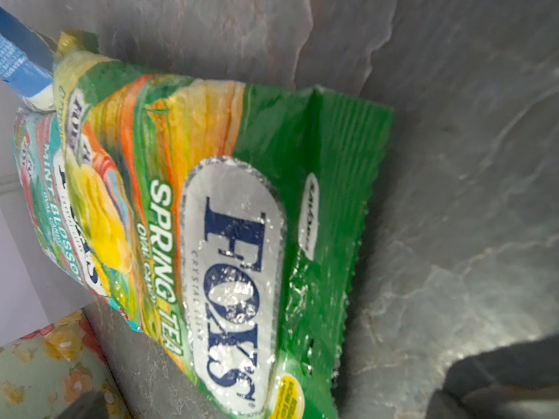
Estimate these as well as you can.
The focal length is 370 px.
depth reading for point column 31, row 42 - 0.184m
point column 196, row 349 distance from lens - 0.138m
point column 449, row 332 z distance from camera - 0.094m
